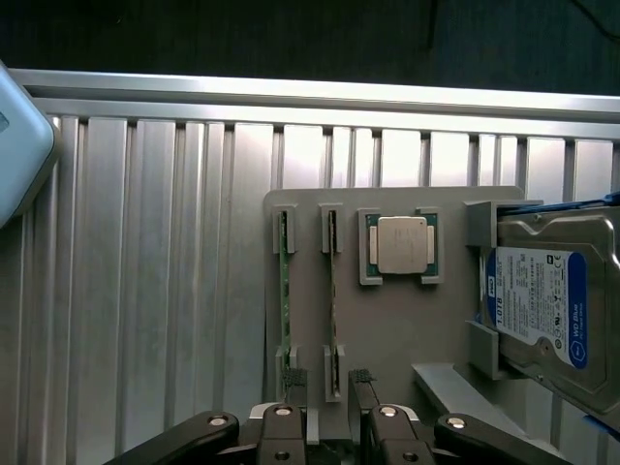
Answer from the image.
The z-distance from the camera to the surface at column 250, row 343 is thirty-one centimetres.
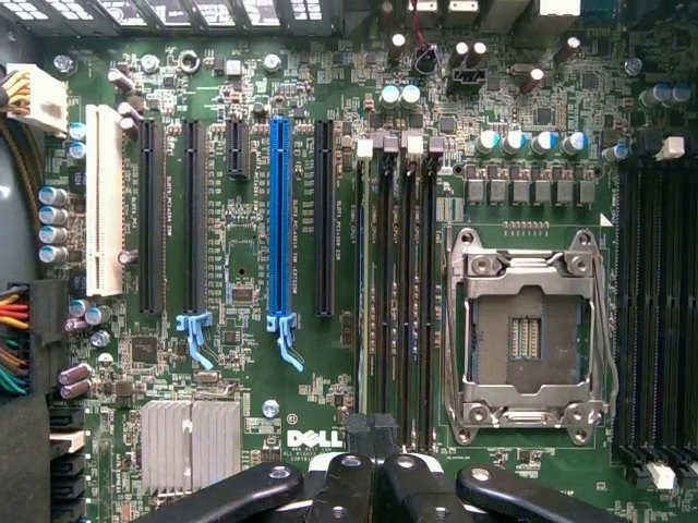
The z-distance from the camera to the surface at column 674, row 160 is nineteen centimetres.
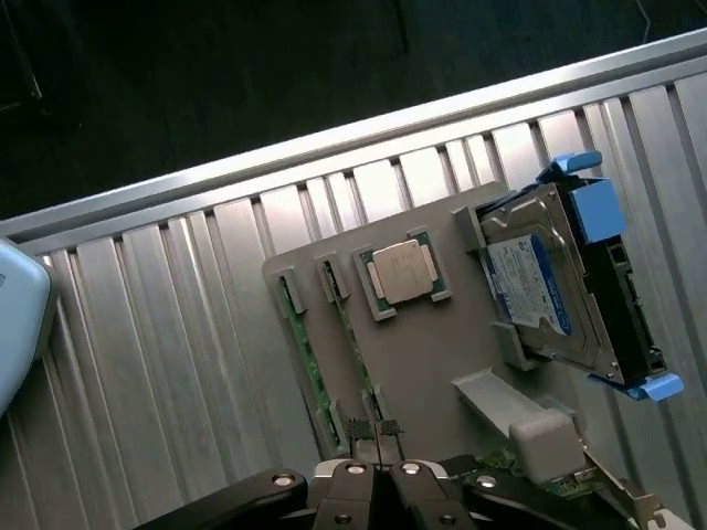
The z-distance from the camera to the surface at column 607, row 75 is thirty-six centimetres.
